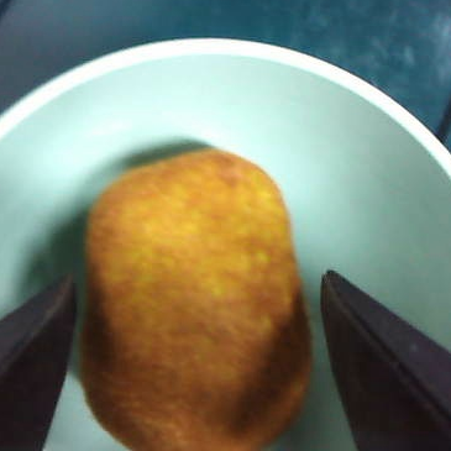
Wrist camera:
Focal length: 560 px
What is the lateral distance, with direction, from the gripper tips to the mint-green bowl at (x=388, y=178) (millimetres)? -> 43 mm right
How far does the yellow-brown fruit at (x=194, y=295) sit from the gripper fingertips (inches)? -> 0.3 in
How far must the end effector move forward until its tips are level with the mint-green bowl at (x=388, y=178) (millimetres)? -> 17 mm
